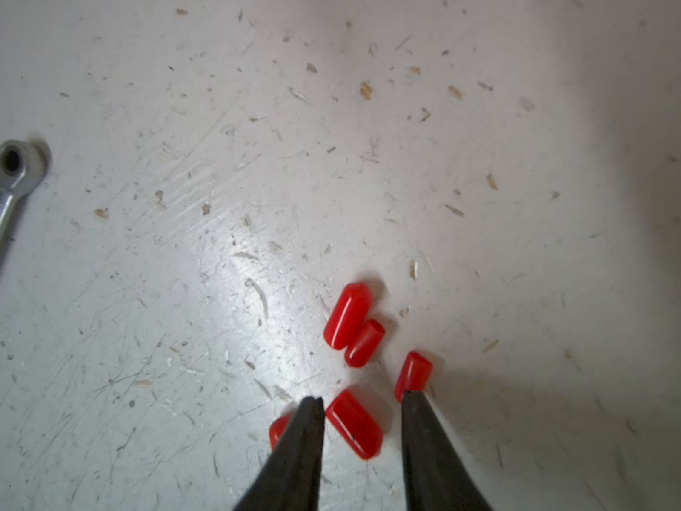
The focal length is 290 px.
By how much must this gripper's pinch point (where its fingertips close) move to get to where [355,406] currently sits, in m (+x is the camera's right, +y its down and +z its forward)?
(0.001, 0.002, 0.010)

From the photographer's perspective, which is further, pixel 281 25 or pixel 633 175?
pixel 281 25

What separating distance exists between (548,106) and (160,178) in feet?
0.488

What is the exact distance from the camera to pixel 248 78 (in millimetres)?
112

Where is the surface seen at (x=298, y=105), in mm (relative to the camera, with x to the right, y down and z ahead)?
(-16, -53, 109)

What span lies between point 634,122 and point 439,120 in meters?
0.060

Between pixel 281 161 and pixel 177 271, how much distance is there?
0.206 feet

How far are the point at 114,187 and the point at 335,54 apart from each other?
108 millimetres

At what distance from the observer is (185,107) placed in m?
0.119

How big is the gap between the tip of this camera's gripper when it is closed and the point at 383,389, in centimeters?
1.8

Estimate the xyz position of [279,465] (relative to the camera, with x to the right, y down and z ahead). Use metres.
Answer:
(-0.014, 0.047, 0.070)

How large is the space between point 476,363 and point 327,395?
0.058 meters

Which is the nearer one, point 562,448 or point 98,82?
point 562,448

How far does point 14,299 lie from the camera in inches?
5.72

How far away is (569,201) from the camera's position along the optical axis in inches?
3.61

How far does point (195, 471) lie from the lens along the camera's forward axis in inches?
5.13

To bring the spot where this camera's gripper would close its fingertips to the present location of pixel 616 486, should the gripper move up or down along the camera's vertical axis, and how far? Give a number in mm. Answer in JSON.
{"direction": "down", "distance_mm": 25}

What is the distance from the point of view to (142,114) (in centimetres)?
12.4

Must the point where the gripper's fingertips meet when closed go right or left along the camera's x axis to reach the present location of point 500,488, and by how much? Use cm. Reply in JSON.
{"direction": "right", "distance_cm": 5.4}

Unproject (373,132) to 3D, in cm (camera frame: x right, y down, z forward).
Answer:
(1.2, -4.2, 10.4)

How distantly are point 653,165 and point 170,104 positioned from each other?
0.575 ft

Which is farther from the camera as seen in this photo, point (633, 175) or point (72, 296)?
point (72, 296)

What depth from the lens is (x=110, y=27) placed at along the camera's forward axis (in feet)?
0.407

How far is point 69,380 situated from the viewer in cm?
14.2

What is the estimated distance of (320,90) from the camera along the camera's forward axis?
10.7 cm
